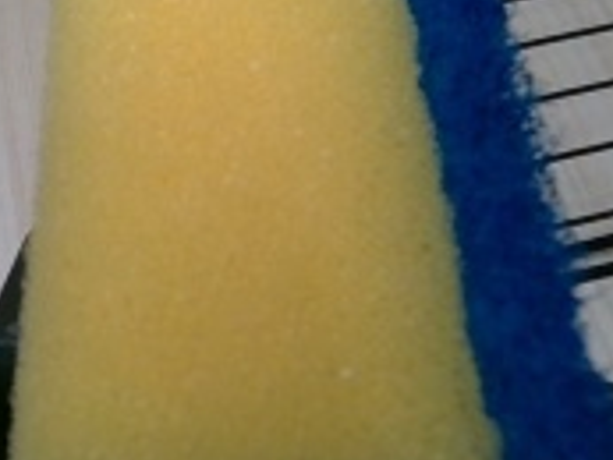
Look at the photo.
Prompt: Looking at this photo, what's the depth of the surface at (370,330) in meters? Tell me briefly.
Response: Its depth is about 0.065 meters.

Prompt: Looking at this photo, what's the depth of the surface at (65,175) in meters? Tell me briefly.
Response: Its depth is about 0.067 meters.

Prompt: Looking at this photo, what's the depth of the surface at (37,44) in meters? Tell me briefly.
Response: Its depth is about 0.250 meters.

Prompt: Looking at this photo, what's the depth of the surface at (604,359) in meters? Tell me briefly.
Response: Its depth is about 0.231 meters.

Prompt: Looking at this photo, what's the depth of the surface at (494,447) in meters? Tell me briefly.
Response: Its depth is about 0.065 meters.

